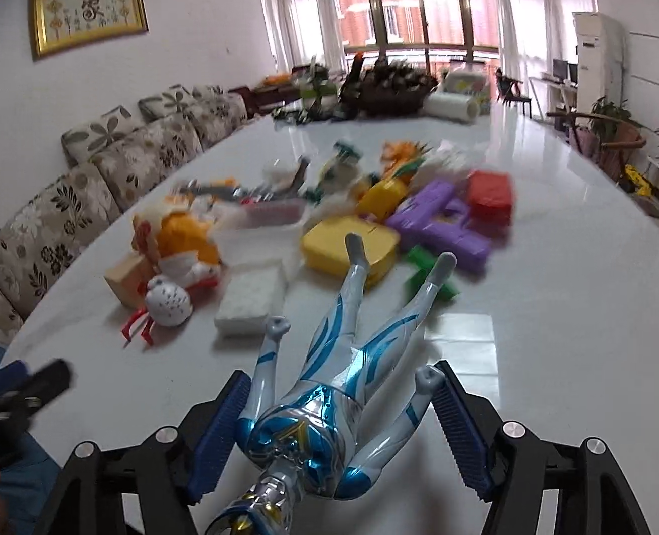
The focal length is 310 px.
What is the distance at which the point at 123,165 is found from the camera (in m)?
1.375

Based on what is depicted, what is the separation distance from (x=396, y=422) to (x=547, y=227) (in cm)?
24.3

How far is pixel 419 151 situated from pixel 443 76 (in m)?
0.511

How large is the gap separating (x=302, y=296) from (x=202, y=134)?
2.277m

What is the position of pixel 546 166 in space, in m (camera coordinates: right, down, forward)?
(0.311, -0.156, 0.352)

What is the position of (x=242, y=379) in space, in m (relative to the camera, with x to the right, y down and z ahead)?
(-0.031, 0.038, 0.100)

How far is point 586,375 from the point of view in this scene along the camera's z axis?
0.120 meters

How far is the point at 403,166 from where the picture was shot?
296 mm

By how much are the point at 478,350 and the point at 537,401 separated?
45 millimetres

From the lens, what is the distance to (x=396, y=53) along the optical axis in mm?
3838

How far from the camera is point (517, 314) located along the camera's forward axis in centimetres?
16.5

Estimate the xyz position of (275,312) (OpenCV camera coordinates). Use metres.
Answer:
(-0.033, 0.027, 0.185)

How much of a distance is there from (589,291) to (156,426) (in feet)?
0.987

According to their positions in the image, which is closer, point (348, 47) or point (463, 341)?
point (463, 341)

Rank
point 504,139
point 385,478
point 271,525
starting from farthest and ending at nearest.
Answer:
point 504,139 → point 385,478 → point 271,525

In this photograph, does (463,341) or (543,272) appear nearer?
(463,341)

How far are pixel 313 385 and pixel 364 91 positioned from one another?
2.235 ft

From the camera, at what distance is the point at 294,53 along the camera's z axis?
3870 millimetres

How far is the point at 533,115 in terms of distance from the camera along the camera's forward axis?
135.91 inches

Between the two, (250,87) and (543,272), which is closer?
(543,272)

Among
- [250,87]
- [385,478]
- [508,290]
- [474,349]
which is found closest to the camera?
[385,478]

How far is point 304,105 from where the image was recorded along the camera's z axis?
769 millimetres

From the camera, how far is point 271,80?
3.145 meters
